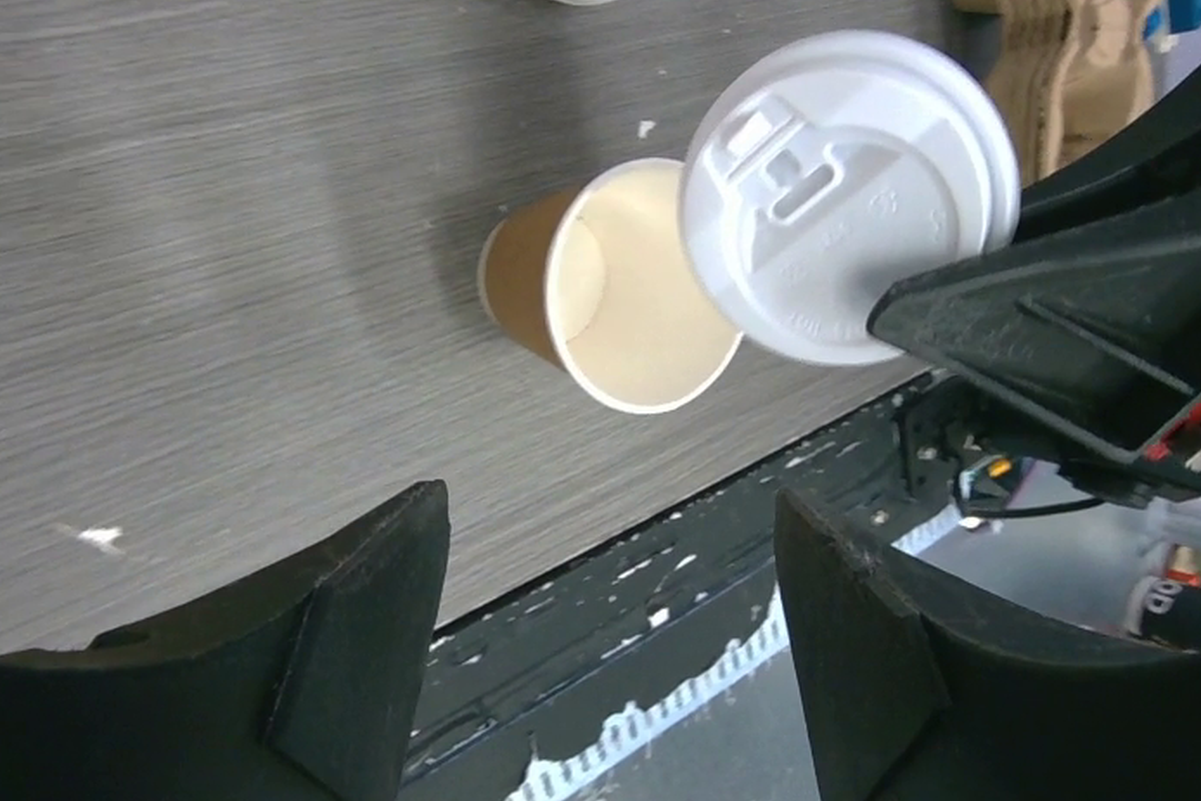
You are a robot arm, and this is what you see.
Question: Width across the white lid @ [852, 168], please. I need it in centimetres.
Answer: 8.2 cm

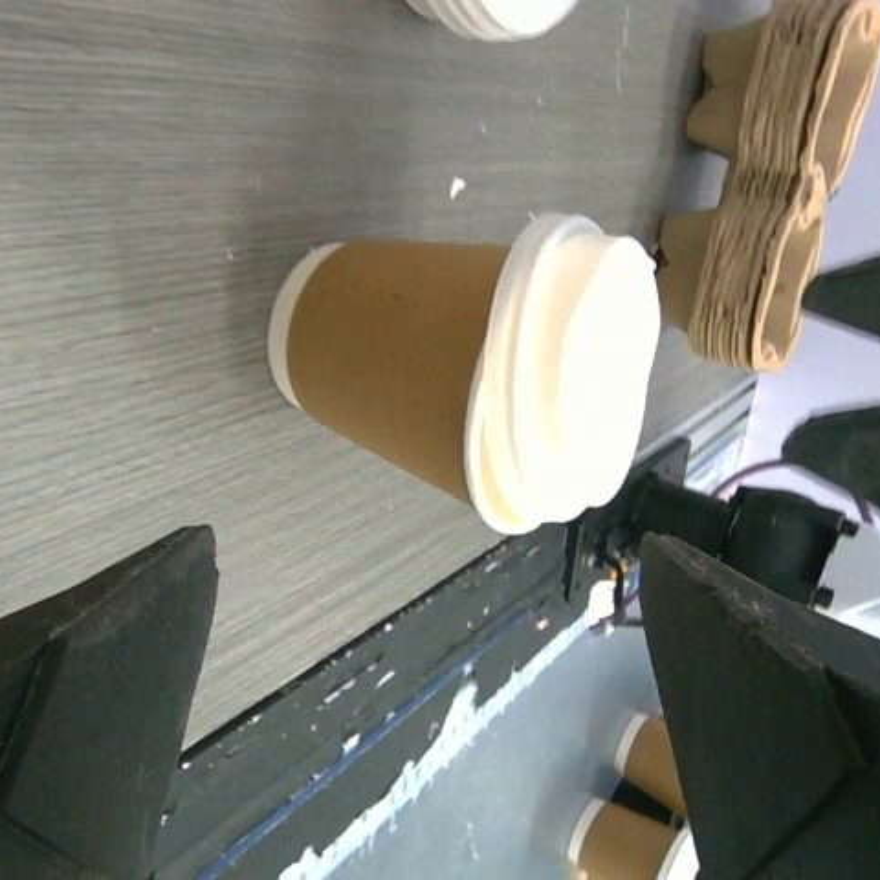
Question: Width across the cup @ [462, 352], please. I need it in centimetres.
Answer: 11.3 cm

